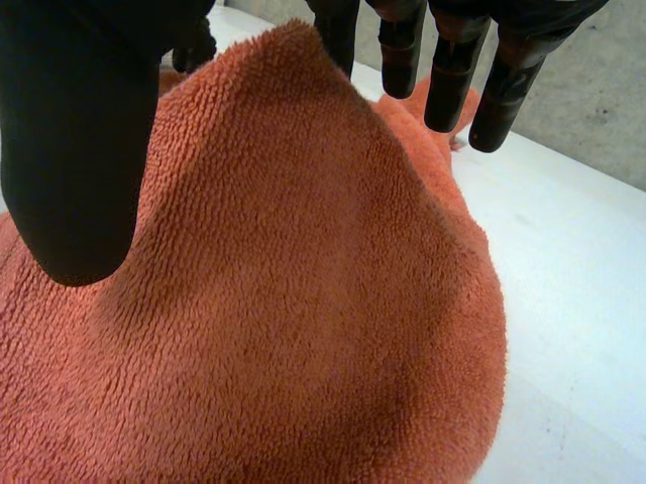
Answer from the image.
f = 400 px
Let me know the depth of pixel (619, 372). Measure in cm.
23.0cm
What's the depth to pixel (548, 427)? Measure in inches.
7.3in
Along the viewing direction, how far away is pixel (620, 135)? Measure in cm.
57.6cm
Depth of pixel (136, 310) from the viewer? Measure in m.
0.112m
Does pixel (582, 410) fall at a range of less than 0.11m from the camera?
no
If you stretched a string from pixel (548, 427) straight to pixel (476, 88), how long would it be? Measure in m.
0.611m
